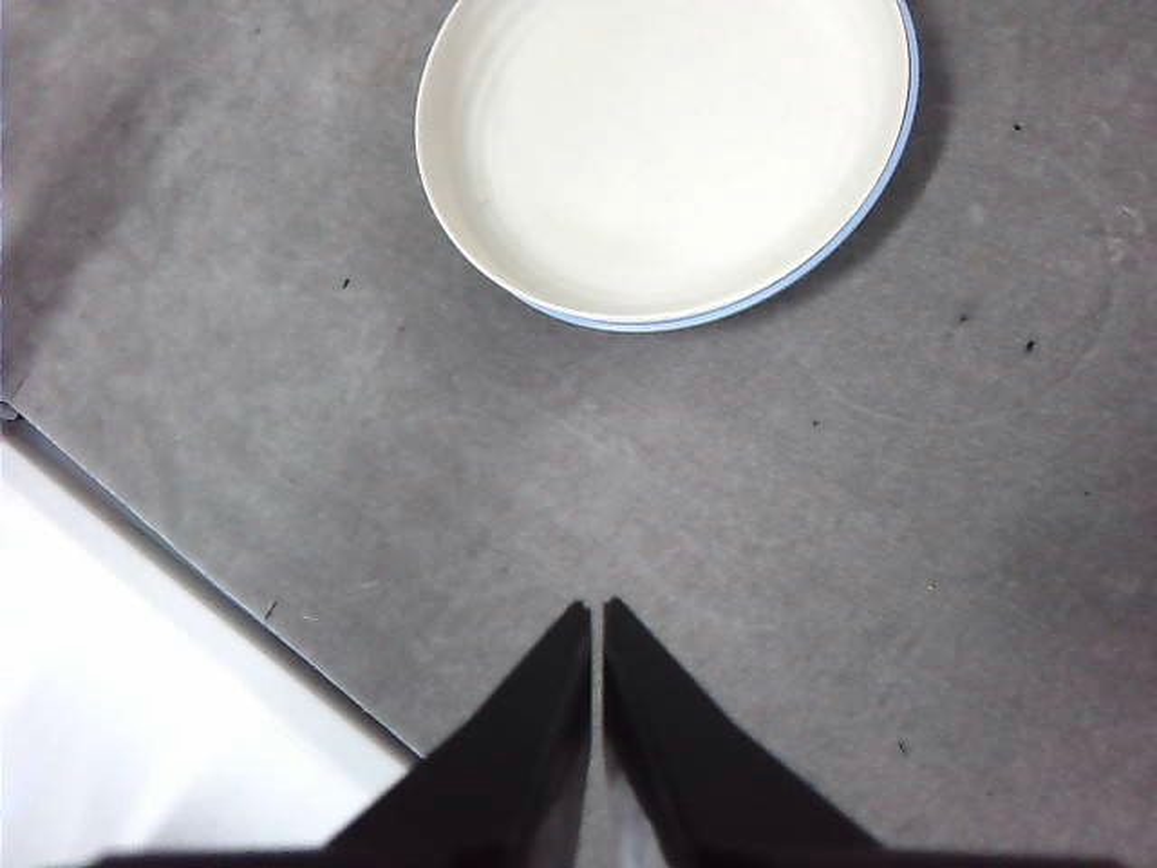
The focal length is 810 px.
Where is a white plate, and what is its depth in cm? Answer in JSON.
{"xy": [667, 147], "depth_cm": 35.6}
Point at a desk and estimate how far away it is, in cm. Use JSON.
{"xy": [904, 545], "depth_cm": 29.0}
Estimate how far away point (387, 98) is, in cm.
42.0
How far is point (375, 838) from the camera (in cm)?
6.8
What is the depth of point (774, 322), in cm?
32.6
